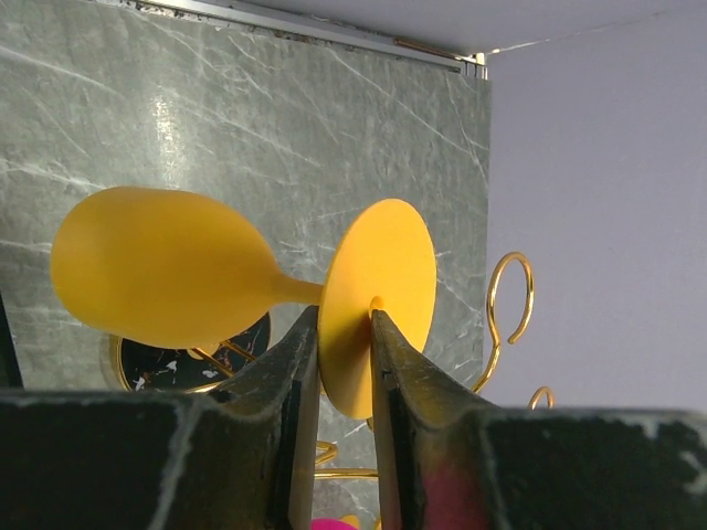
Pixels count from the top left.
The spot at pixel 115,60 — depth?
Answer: 0.346 meters
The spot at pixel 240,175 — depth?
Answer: 0.438 meters
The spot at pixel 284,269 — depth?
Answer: 0.493 meters
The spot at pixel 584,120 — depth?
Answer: 0.643 meters
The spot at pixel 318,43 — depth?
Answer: 0.487 meters
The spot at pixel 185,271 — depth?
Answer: 0.172 meters
